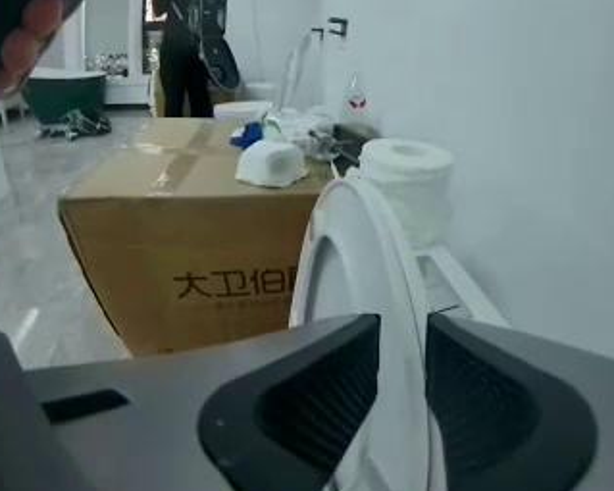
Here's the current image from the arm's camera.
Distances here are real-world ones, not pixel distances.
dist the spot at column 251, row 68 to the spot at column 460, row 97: 3424 mm
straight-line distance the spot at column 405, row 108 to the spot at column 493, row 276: 522 mm
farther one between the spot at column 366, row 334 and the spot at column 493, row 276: the spot at column 493, row 276
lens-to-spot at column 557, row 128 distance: 254 mm
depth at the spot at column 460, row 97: 451 mm
